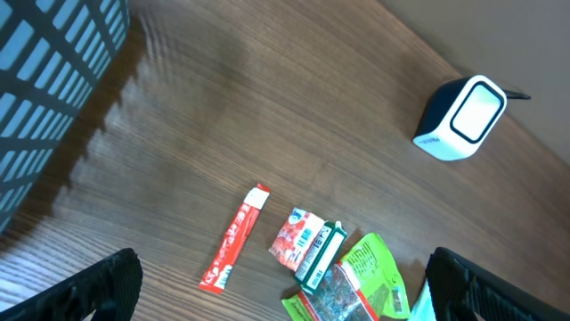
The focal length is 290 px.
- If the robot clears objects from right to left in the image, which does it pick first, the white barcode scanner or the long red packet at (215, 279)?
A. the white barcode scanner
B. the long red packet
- A.
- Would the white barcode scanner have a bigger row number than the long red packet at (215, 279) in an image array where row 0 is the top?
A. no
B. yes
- A.
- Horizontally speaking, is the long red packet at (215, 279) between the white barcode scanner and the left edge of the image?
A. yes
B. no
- A.
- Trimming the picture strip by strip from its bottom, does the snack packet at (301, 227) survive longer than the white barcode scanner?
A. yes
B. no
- B.
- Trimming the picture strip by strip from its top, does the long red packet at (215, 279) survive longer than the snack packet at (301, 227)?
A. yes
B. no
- A.
